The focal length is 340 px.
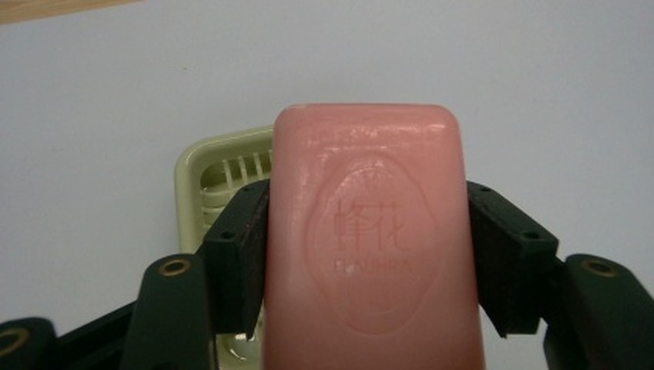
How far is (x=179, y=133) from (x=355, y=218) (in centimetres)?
18.1

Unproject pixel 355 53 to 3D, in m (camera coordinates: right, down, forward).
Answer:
(0.022, -0.103, 0.259)

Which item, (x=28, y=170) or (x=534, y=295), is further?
(x=28, y=170)

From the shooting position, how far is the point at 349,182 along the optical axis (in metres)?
0.081

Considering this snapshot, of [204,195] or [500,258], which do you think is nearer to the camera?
[500,258]

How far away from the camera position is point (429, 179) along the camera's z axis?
0.269 feet

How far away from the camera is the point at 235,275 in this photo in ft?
0.224

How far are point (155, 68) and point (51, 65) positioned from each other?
7.5 cm

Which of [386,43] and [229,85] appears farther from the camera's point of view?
[386,43]

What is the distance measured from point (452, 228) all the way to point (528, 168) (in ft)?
0.565

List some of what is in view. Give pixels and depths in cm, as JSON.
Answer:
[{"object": "pink soap bar", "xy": [370, 232], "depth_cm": 7.8}, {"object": "pale green soap dish", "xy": [222, 181], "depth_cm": 19.2}]

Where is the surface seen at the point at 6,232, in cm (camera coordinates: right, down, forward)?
(-18.0, 2.6, 18.7)

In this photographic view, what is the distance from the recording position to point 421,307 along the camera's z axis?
7.5 centimetres

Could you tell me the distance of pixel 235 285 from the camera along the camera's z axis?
69 millimetres

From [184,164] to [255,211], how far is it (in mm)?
112

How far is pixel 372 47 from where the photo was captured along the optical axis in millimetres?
263

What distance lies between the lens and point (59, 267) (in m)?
0.179

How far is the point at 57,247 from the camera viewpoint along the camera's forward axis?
18.4 cm
